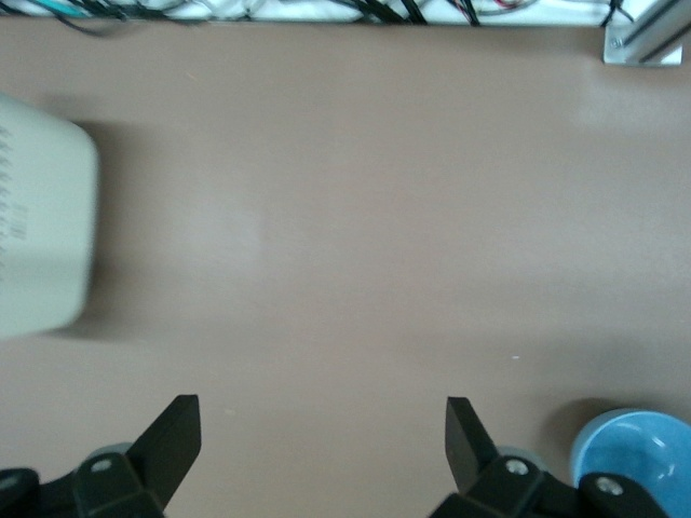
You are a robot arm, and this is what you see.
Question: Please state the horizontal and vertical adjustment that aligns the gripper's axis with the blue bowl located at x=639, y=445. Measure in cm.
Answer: Right by 32.2 cm and down by 15.7 cm

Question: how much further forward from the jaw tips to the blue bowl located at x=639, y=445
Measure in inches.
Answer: 10.6 in

